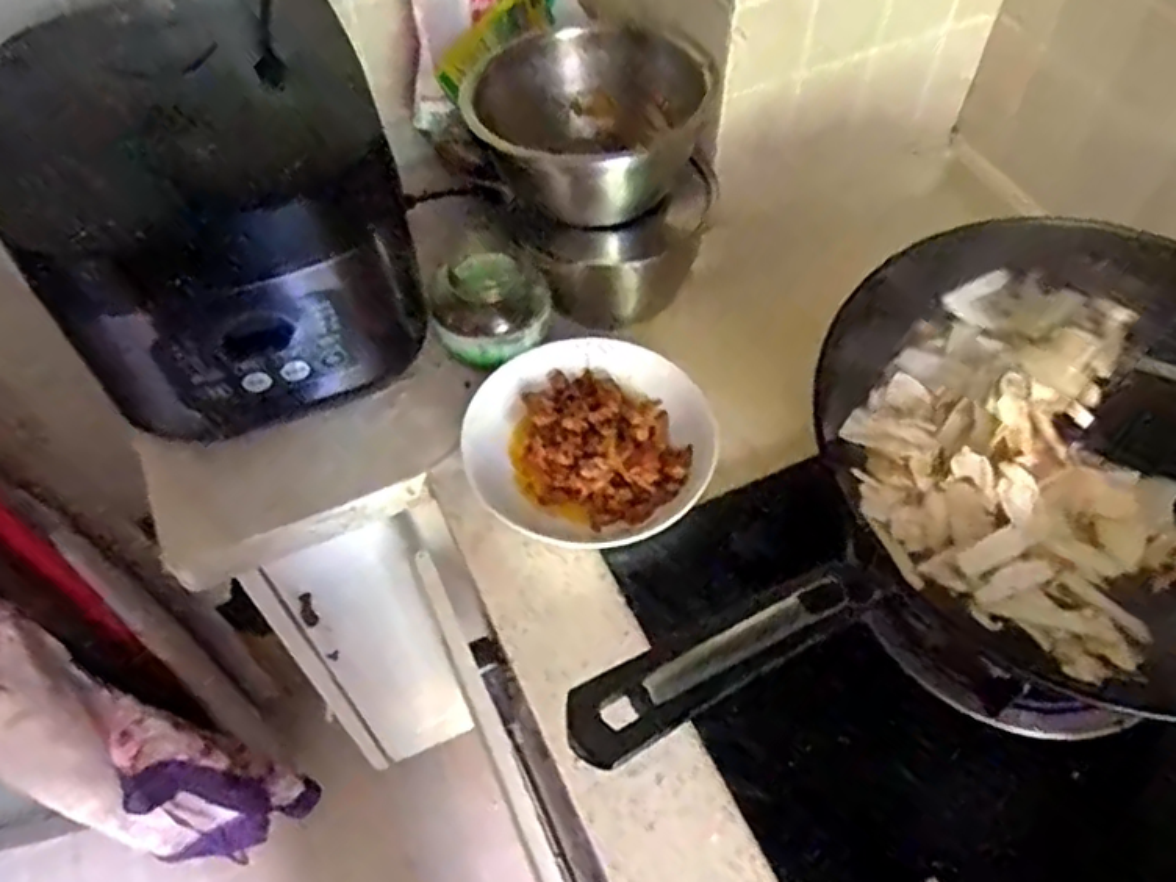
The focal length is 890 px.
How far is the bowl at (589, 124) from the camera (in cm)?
72.5
